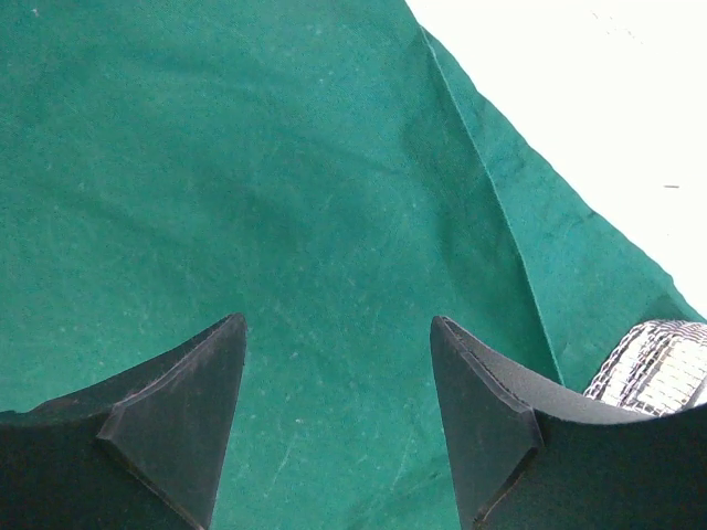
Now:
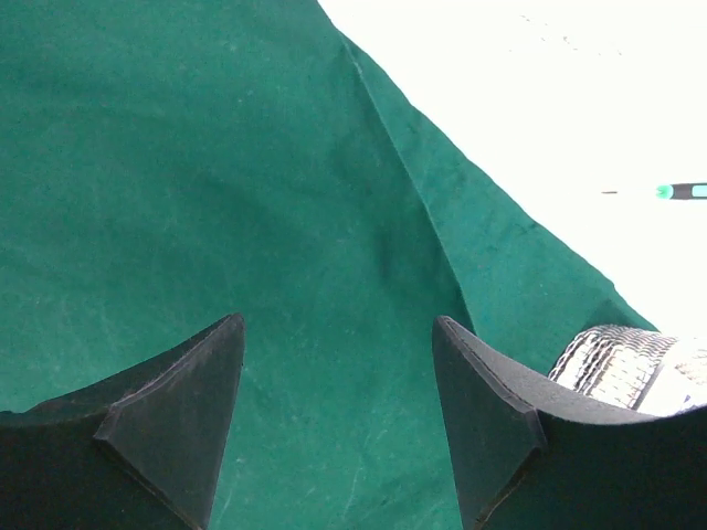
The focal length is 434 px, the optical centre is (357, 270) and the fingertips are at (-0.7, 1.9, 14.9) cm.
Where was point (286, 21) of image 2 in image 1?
[369, 8]
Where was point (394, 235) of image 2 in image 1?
[456, 213]
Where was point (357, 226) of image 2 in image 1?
[421, 202]
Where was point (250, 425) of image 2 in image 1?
[310, 387]
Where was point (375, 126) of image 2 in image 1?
[443, 107]
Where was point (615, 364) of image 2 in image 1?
[674, 355]
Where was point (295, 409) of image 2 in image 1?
[353, 375]
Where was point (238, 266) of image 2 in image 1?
[309, 234]
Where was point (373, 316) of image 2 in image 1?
[433, 290]
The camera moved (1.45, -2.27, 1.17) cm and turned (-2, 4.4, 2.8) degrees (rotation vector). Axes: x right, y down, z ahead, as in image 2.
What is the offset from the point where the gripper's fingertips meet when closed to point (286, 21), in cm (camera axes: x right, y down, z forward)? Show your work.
In image 1: (369, 8)
Lens distortion: small
Corrected for the turn = (369, 8) rotated by (2, -4.4, -2.8) degrees = (322, -13)
Shift in x = 322 - 286 = 36 px
Pixels from centre = 322 - 357 = -35 px
Depth = (focal length * move right - pixels from centre * move ahead) / shift = (434 * 1.45 - (-35) * 1.17) / 36 = (629.3 - (-40.95)) / 36 = 670.25 / 36 = 18.6 cm
Right of the camera = (x - centre x) * depth / focal length = (286 - 357) * 18.6 / 434 = -3.0 cm
Down from the camera = (y - centre y) * depth / focal length = (21 - 270) * 18.6 / 434 = -10.7 cm
Offset = (right, down, depth) - fingertips = (-3.0, -10.7, 18.6) - (-0.7, 1.9, 14.9) = (-2.3, -12.6, 3.7) cm
Between the fingers? no
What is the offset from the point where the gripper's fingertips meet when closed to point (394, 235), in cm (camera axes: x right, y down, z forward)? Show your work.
In image 1: (456, 213)
Lens distortion: small
Corrected for the turn = (456, 213) rotated by (2, -4.4, -2.8) degrees = (419, 195)
Shift in y = 195 - 235 = -40 px
Pixels from centre = 195 - 270 = -75 px
Depth = (focal length * move down - pixels from centre * move ahead) / shift = (434 * (-2.27) - (-75) * 1.17) / (-40) = (-985.18 - (-87.75)) / (-40) = -897.43 / (-40) = 22.4 cm
Right of the camera = (x - centre x) * depth / focal length = (394 - 357) * 22.4 / 434 = 1.9 cm
Down from the camera = (y - centre y) * depth / focal length = (235 - 270) * 22.4 / 434 = -1.8 cm
Offset = (right, down, depth) - fingertips = (1.9, -1.8, 22.4) - (-0.7, 1.9, 14.9) = (2.6, -3.7, 7.5) cm
Between the fingers? no
